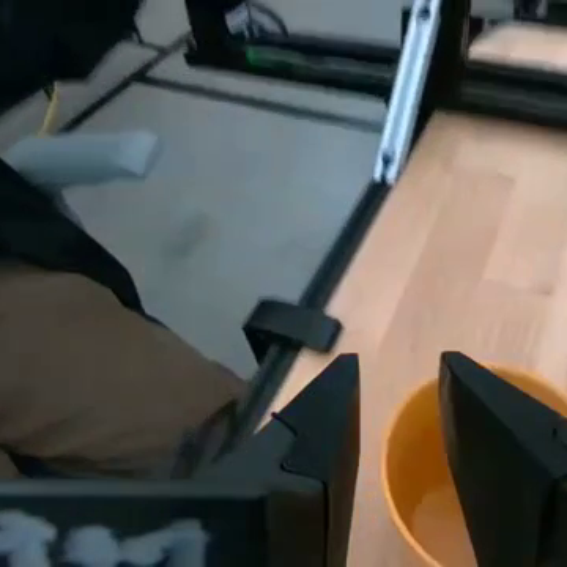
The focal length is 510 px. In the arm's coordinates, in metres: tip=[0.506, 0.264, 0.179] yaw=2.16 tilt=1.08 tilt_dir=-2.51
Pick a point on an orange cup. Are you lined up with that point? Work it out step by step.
Orange cup: pixel (435, 537)
Where the gripper would land if lowered straight down: below the image
Gap right in the image ≈ 0.016 m
Gap up in the image ≈ 0.012 m
Image right, in the arm's axes = (cos(yaw), sin(yaw)) = (cos(2.16), sin(2.16)) = (-0.556, 0.831)
Image up, in the arm's axes = (-sin(yaw), cos(yaw)) = (-0.831, -0.556)
Move = gap right × image right + gap up × image up = 0.016 × (-0.556, 0.831) + 0.012 × (-0.831, -0.556) = (-0.019, 0.007) m
Target = tip + move = (0.506, 0.264) + (-0.019, 0.007) = (0.487, 0.271) m
Length of the move = √((-0.019)² + 0.007²) = 0.02025 m
Lined up (within 0.02 m)? 0.02025 ≥ 0.02, so no
